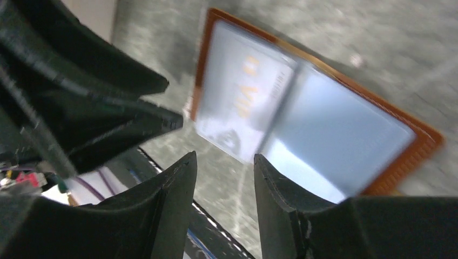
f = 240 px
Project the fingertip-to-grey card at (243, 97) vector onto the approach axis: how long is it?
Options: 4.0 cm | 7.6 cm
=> 4.0 cm
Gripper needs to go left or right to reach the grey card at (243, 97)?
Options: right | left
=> right
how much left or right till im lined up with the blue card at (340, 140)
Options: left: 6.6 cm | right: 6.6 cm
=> right: 6.6 cm
